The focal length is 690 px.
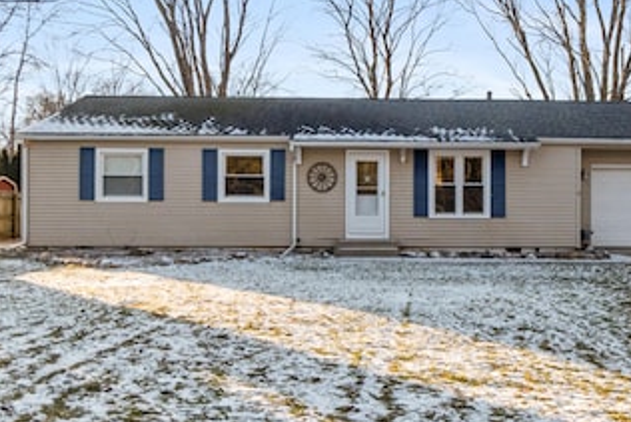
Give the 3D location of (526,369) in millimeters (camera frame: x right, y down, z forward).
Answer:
(1447, 1082, 4594)

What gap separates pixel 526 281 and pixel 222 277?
4227 mm

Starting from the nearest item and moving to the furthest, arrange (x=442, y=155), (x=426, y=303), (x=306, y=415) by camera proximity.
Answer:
(x=306, y=415) → (x=426, y=303) → (x=442, y=155)

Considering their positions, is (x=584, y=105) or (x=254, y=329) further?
(x=584, y=105)

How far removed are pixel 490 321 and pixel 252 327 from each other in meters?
2.19

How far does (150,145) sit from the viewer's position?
1423 cm

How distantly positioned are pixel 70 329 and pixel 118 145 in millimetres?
8808

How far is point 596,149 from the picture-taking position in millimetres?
13967

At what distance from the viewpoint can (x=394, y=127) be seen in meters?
14.5

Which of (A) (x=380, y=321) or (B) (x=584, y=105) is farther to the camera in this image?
(B) (x=584, y=105)

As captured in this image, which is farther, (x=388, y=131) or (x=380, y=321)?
(x=388, y=131)

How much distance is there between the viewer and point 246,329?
5.95 meters

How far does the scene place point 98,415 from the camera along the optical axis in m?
3.74

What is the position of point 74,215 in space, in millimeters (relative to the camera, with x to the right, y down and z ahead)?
(-4728, 80, 14432)

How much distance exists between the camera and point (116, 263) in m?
11.8

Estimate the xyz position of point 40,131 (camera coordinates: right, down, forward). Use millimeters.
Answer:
(-5252, -1549, 14118)

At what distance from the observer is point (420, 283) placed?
9.22 metres

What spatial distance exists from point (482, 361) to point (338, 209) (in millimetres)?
9322

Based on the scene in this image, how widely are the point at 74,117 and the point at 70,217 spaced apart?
2.20 metres

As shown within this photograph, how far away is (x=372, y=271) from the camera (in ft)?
35.7

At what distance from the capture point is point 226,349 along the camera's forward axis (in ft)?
17.1

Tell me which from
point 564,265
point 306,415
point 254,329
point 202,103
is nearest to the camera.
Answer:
point 306,415

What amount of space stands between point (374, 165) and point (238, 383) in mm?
10092
